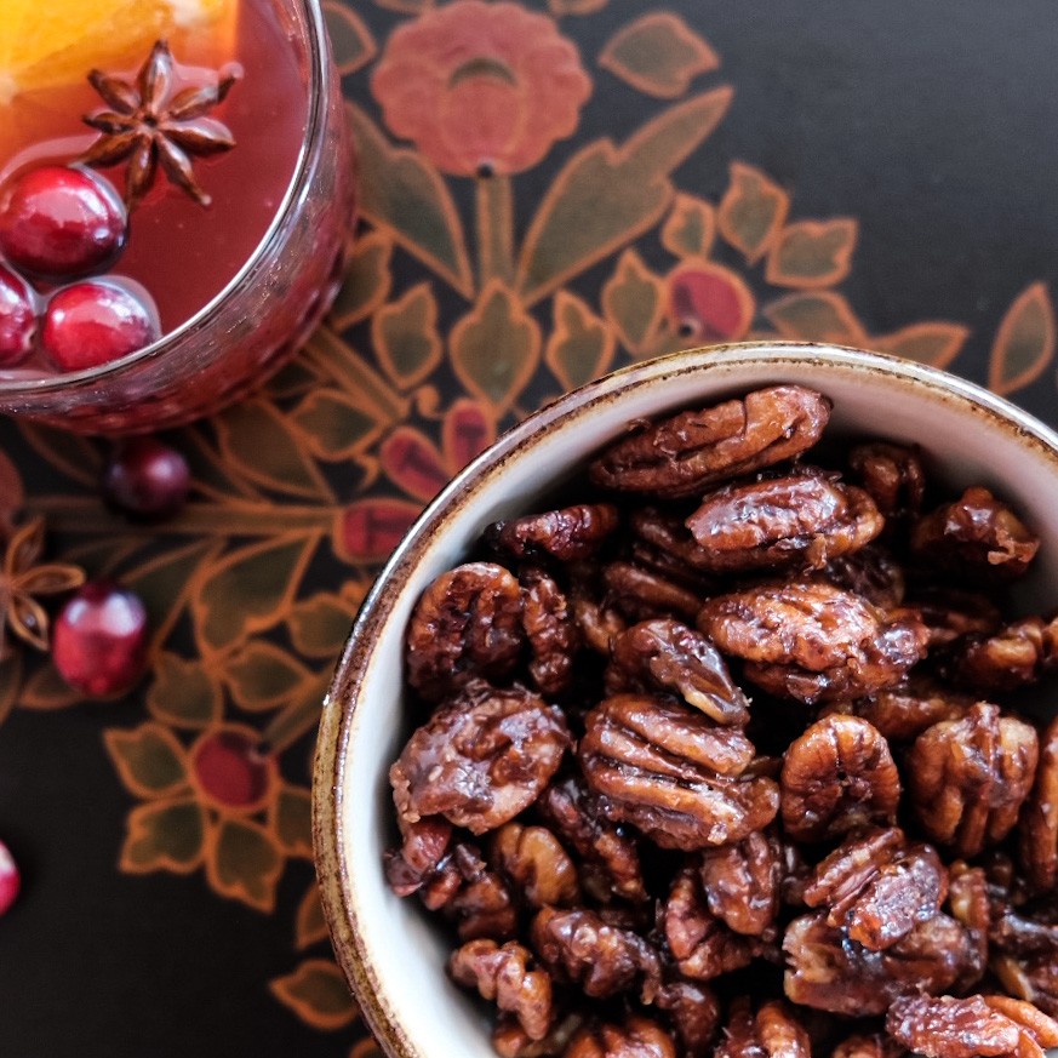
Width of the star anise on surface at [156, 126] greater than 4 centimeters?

no

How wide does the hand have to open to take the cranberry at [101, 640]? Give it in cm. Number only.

1.5

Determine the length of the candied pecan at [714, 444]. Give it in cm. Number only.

3.3

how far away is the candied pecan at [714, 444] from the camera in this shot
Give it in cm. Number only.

24.3

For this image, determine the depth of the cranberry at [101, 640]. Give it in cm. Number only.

28.7

